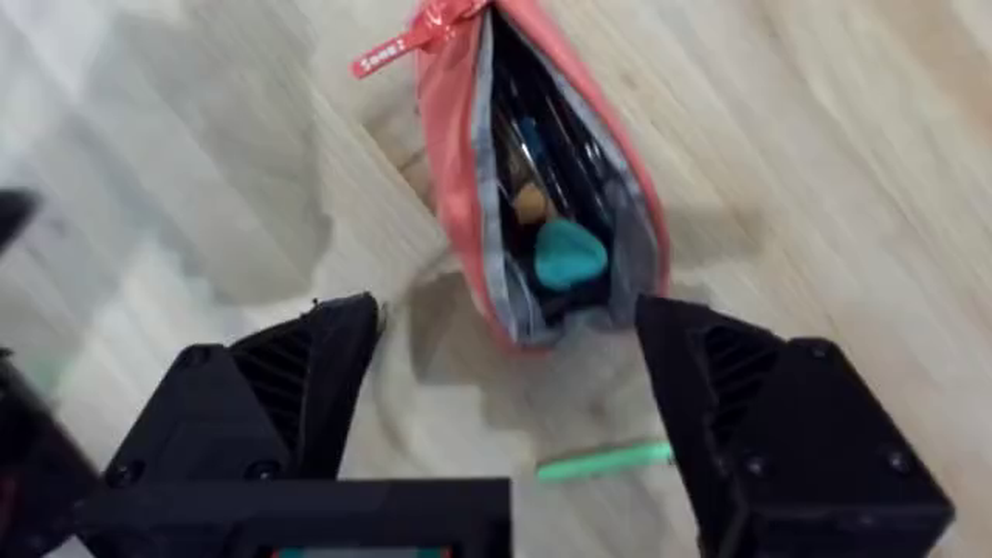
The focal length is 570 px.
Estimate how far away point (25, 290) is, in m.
0.378
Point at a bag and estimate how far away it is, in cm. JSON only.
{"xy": [546, 199], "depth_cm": 32.1}
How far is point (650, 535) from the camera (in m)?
0.366
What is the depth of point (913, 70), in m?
0.335
